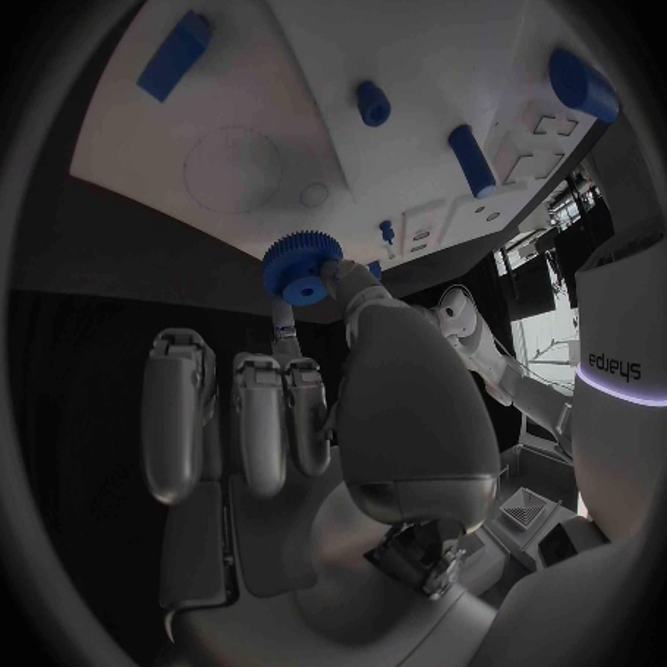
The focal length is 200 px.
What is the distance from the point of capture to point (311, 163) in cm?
11.1

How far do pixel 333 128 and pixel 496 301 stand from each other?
1.615 meters

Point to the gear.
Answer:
(301,264)

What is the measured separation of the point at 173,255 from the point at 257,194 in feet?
0.334

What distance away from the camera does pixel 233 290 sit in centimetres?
26.2

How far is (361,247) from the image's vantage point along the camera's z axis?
0.250 meters

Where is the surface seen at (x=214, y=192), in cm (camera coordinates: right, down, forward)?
(-7.8, -7.5, 10.3)

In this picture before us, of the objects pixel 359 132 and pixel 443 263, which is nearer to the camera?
pixel 359 132

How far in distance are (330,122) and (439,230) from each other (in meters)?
0.221

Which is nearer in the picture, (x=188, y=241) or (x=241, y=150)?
(x=241, y=150)

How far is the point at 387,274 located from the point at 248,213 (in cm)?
32.7

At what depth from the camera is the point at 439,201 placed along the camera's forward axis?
7.06 inches

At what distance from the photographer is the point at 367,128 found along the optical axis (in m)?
0.082

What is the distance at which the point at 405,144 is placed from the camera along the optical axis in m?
0.095

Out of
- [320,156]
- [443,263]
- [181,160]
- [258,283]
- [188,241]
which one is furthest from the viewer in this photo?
[443,263]

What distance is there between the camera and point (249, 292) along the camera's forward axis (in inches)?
11.34

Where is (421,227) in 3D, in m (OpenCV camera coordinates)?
(0.110, -0.105, 0.218)

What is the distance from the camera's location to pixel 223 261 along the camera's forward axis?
18.9 centimetres
